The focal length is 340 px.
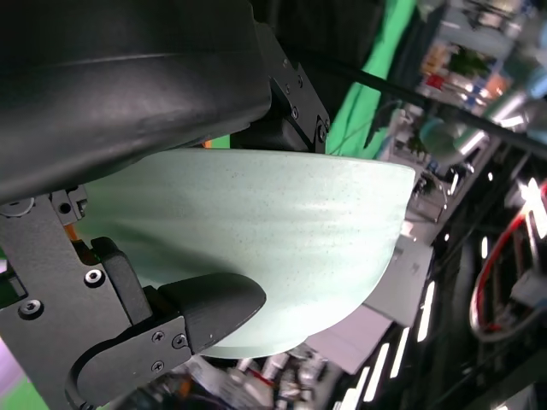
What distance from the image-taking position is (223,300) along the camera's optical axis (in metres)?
0.084

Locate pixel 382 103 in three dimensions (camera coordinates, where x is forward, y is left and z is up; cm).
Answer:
(111.8, -34.3, 34.1)

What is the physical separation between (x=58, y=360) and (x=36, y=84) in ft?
0.160

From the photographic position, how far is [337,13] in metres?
0.693

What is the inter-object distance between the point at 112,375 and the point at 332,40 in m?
0.781

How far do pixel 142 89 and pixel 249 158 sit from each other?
0.037 meters

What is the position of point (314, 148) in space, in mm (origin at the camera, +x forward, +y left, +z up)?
(117, -12, 20)

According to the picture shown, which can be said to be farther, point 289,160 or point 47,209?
point 289,160

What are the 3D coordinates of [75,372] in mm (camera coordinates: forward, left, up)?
(63, 39, -32)

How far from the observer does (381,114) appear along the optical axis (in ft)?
3.974

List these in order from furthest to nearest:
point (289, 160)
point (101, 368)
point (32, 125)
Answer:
point (289, 160), point (101, 368), point (32, 125)

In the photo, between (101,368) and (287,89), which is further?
(287,89)

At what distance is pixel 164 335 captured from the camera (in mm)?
73

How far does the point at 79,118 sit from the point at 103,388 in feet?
0.176

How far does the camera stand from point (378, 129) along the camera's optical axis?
4.282 feet

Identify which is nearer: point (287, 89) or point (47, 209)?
point (47, 209)

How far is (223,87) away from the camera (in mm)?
62

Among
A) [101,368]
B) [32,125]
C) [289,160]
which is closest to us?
[32,125]

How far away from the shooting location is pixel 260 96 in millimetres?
70

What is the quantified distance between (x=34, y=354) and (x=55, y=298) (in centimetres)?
1.0

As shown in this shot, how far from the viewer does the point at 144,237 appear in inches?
3.81

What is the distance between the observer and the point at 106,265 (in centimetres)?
6.5

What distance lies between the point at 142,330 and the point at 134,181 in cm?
3.9
